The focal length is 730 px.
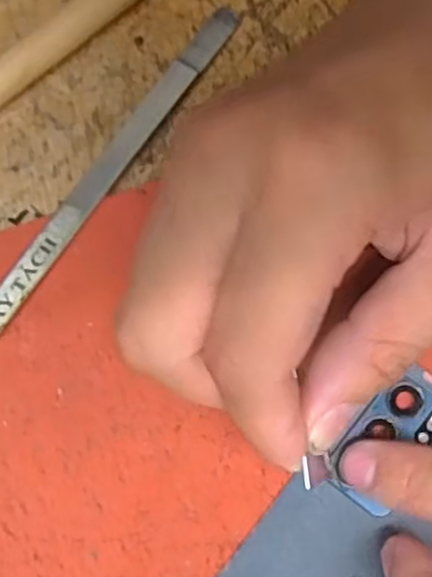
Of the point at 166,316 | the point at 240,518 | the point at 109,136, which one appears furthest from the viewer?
the point at 109,136

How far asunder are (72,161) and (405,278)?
0.118 meters

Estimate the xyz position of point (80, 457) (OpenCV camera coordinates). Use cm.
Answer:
(-3.9, 5.0, 21.1)

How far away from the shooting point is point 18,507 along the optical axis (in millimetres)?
209

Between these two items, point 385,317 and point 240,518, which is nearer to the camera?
point 385,317

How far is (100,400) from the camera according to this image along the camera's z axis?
0.216m

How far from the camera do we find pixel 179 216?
0.553 ft

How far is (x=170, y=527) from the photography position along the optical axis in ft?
0.671

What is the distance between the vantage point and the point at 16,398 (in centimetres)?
21.8

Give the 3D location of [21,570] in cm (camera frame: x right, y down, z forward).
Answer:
(-5.6, 8.1, 20.4)

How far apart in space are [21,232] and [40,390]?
49 mm

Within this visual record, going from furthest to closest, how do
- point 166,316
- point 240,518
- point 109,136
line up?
point 109,136
point 240,518
point 166,316

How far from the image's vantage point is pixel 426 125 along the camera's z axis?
0.155 meters

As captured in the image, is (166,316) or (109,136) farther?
(109,136)

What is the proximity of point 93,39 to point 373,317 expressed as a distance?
0.448 feet

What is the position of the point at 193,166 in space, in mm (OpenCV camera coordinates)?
(-5, -26, 168)

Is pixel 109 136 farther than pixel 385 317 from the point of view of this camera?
Yes

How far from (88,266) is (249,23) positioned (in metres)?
0.095

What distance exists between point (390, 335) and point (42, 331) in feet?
0.344

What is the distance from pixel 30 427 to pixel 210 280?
82 millimetres

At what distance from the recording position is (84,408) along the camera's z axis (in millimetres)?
216

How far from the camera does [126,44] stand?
25.1 centimetres

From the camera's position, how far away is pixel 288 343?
0.157 meters
